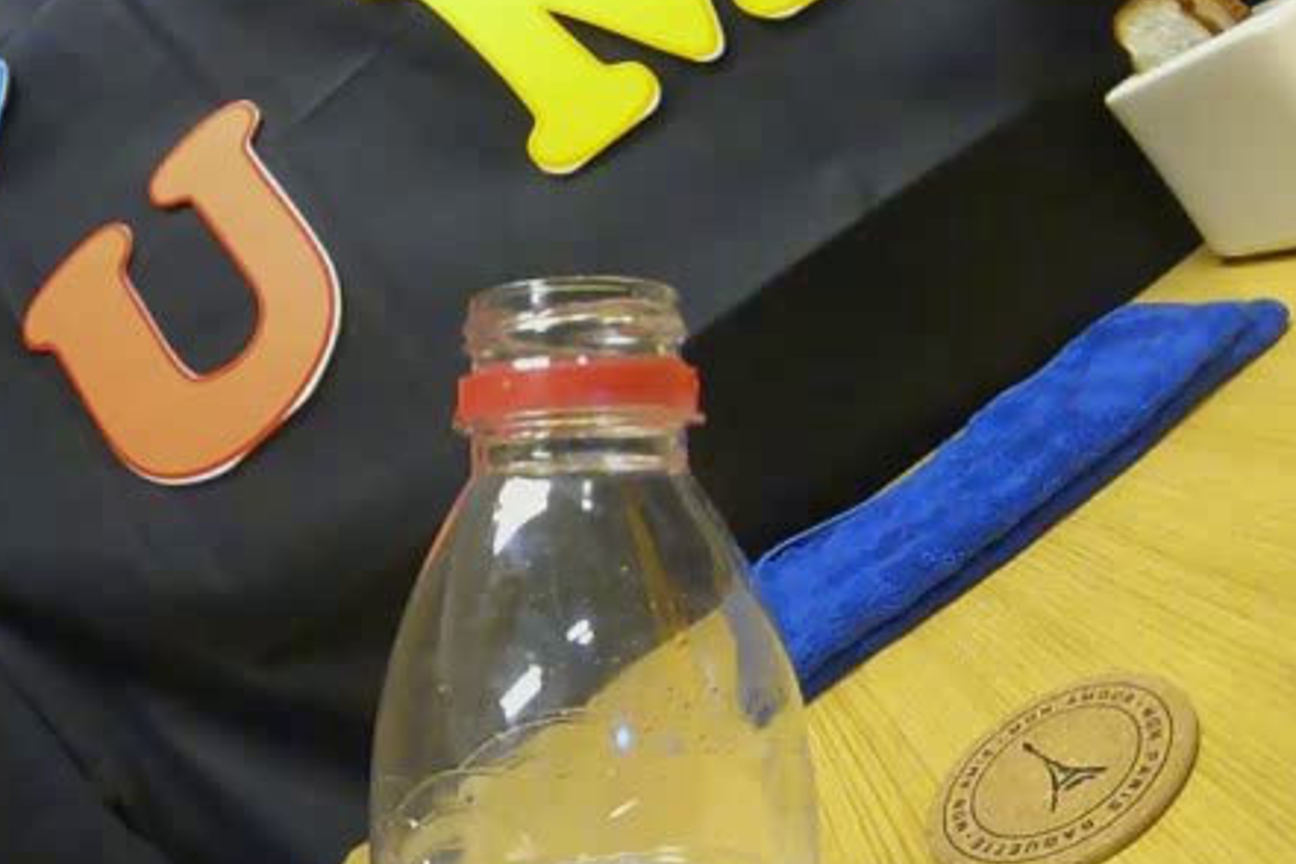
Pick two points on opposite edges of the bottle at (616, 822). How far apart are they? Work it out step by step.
True size ≈ 4.8 cm
Edges: (372, 847), (811, 803)
Apparent size = √((811 - 372)² + (847 - 803)²) = 441 px
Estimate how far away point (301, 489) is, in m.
0.670
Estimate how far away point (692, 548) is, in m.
0.097
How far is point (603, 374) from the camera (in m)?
0.094
